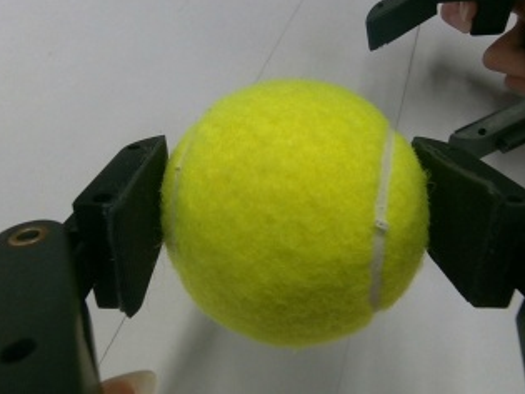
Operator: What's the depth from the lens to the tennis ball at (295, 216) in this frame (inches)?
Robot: around 2.3 in
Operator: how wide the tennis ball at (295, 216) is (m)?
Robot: around 0.051 m
